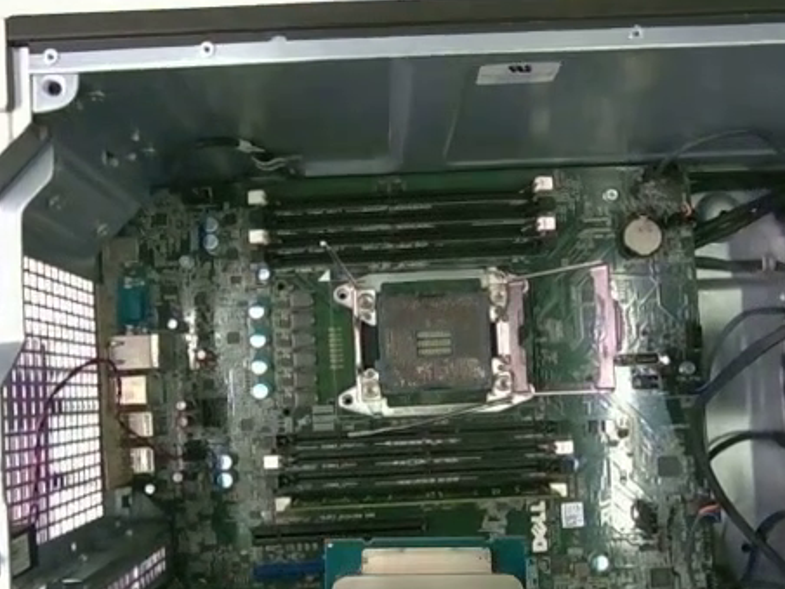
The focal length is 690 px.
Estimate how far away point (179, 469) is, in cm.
35.9
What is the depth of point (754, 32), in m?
0.222
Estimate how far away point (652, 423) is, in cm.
36.7
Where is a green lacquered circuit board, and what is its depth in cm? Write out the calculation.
Location: (268, 469)
Opposite edges: (151, 449), (680, 426)
Span in the image = √((680 − 151)² + (449 − 426)²) = 529 px
Actual span ≈ 28.0 cm
Depth = focal length × actual span / span in the image = 690 × 28.0 / 529 = 36.5 cm
